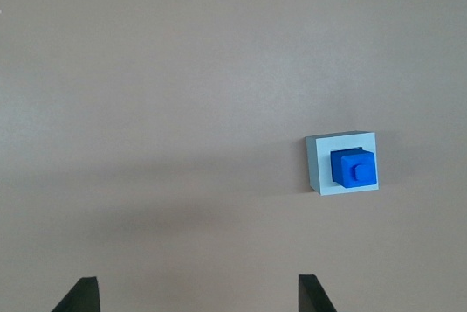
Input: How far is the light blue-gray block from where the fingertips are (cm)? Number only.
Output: 40.7
